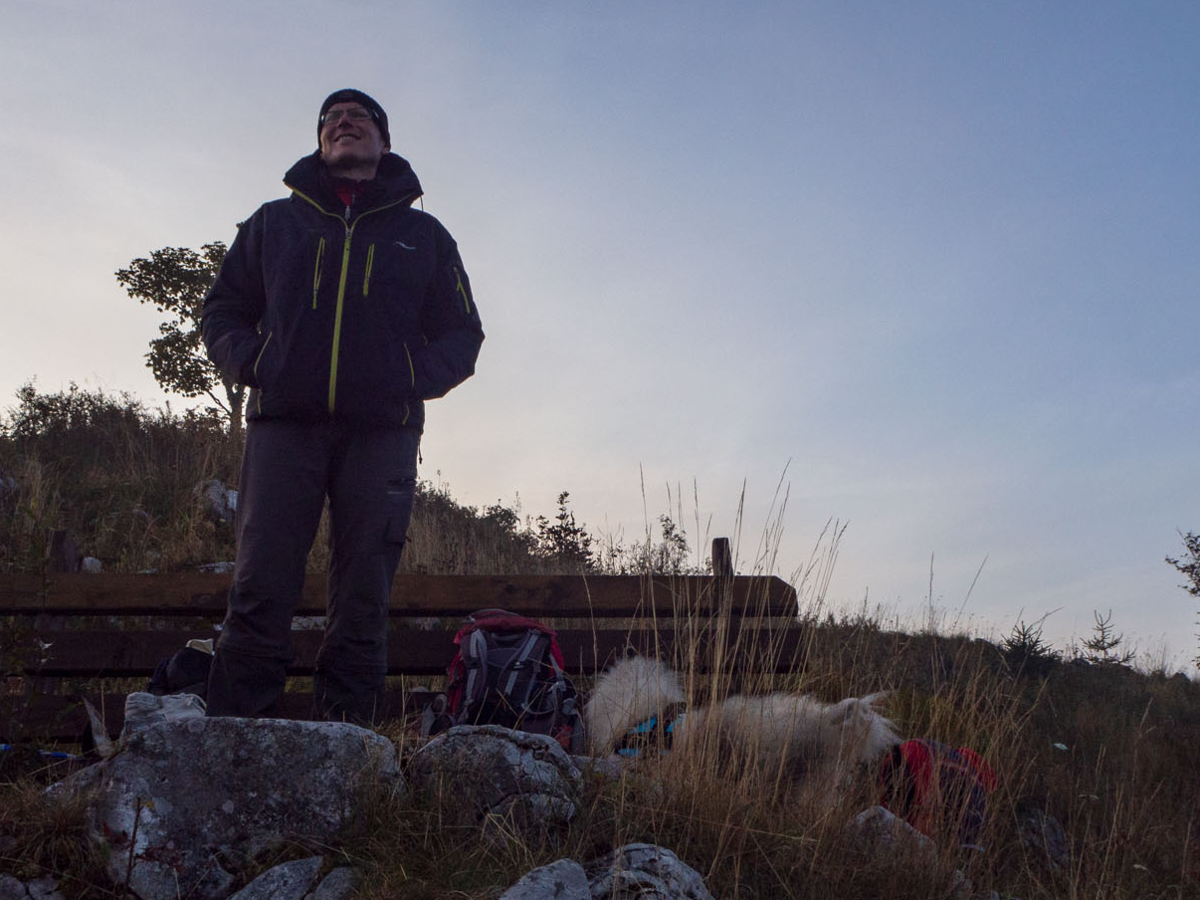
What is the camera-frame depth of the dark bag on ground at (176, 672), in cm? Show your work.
Edges: (148, 680), (208, 680)
Actual size parallel to the image plane ≈ 24.8 cm
Apparent size = 208 - 148 = 60 px
Focal length ≈ 1080 px
Depth = focal length · actual size / apparent size = 1080 · 24.8 / 60 = 446.4 cm
